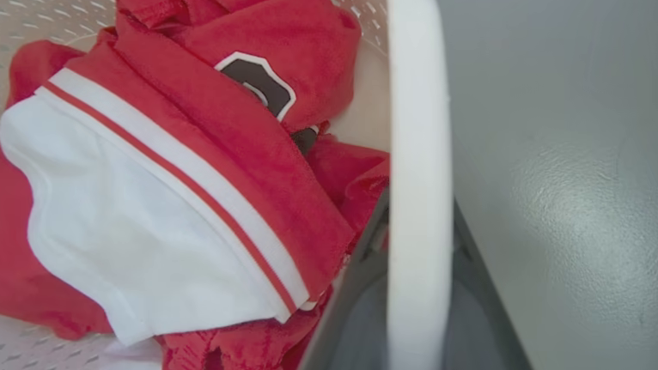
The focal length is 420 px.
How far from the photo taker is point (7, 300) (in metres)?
0.220

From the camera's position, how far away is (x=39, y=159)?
18.7cm

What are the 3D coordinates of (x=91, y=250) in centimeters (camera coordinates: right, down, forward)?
(-9.4, 2.6, 18.5)

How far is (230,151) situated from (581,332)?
192mm

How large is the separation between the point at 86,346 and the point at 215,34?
171mm

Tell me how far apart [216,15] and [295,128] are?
0.196ft

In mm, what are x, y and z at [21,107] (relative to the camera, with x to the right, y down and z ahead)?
(-121, -31, 183)

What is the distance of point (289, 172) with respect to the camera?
173 millimetres

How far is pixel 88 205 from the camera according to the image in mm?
181

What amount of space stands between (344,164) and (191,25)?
9.3cm

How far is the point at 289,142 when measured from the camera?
178 mm

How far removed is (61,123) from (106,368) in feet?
0.393

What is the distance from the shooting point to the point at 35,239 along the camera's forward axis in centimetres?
19.3

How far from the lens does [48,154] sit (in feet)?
0.599

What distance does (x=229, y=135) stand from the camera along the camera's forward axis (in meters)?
0.173

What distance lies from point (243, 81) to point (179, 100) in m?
0.026

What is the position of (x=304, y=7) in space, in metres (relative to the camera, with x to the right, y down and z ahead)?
(-0.010, -0.074, 0.174)

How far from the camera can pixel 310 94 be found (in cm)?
18.6
